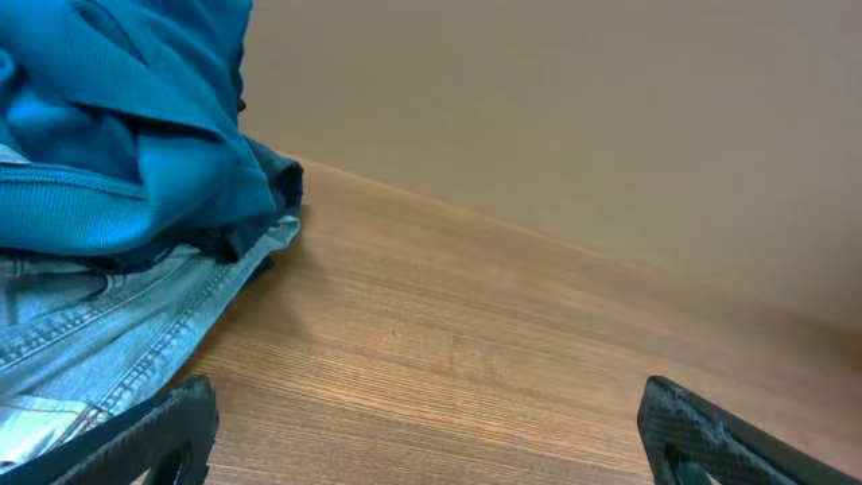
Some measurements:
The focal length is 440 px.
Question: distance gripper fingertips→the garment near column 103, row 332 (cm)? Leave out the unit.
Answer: 24

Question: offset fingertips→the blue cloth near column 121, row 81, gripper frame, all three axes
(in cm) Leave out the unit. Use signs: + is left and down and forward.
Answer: [14, -5, 14]

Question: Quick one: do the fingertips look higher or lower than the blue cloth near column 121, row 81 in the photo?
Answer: lower

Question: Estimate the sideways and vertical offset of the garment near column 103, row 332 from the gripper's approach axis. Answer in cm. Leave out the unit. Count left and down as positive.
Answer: [18, 8]

